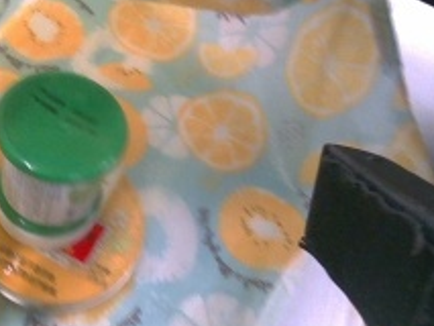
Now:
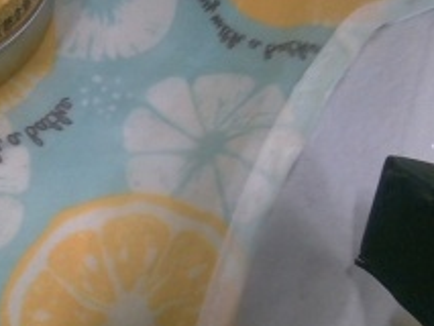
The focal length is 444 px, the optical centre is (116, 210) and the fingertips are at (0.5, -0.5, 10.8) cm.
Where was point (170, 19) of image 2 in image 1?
[193, 258]
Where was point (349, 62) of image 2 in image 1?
[289, 300]
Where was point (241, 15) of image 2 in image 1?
[231, 256]
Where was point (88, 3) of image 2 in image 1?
[148, 248]
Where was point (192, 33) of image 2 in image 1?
[205, 267]
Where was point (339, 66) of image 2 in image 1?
[284, 302]
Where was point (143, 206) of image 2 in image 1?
out of view
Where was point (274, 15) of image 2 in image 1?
[249, 258]
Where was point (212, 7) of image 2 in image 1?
[215, 250]
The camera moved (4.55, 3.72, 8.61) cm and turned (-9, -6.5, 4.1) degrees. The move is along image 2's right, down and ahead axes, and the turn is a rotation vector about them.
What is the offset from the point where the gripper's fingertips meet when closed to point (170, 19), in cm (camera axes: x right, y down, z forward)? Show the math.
In image 1: (193, 258)
Lens distortion: small
Without the rotation = (193, 258) rotated by (9, 6.5, -4.1) degrees = (247, 181)
Parallax in y = 181 − 19 = 162 px
Pixels from centre = 181 − 210 = -29 px
Depth = (focal length × move down − pixels from centre × move ahead) ÷ parallax = (444 × 3.72 − (-29) × 8.61) ÷ 162 = (1651.68 − (-249.69)) ÷ 162 = 1901.37 ÷ 162 = 11.7 cm
Right of the camera = (x − centre x) × depth ÷ focal length = (170 − 116) × 11.7 ÷ 444 = 1.4 cm
Down from the camera = (y − centre y) × depth ÷ focal length = (19 − 210) × 11.7 ÷ 444 = -5.0 cm
Offset = (right, down, depth) − fingertips = (1.4, -5.0, 11.7) − (0.5, -0.5, 10.8) = (0.9, -4.5, 0.9) cm
If I closed now, would that point be between the fingertips? no
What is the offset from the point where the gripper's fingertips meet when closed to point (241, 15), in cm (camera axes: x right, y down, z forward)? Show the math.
In image 1: (231, 256)
Lens distortion: small
Without the rotation = (231, 256) rotated by (9, 6.5, -4.1) degrees = (287, 176)
Parallax in y = 176 − 15 = 161 px
Pixels from centre = 176 − 210 = -34 px
Depth = (focal length × move down − pixels from centre × move ahead) ÷ parallax = (444 × 3.72 − (-34) × 8.61) ÷ 161 = (1651.68 − (-292.74)) ÷ 161 = 1944.42 ÷ 161 = 12.1 cm
Right of the camera = (x − centre x) × depth ÷ focal length = (241 − 116) × 12.1 ÷ 444 = 3.4 cm
Down from the camera = (y − centre y) × depth ÷ focal length = (15 − 210) × 12.1 ÷ 444 = -5.3 cm
Offset = (right, down, depth) − fingertips = (3.4, -5.3, 12.1) − (0.5, -0.5, 10.8) = (2.9, -4.8, 1.3) cm
If I closed now, would that point be between the fingertips? no
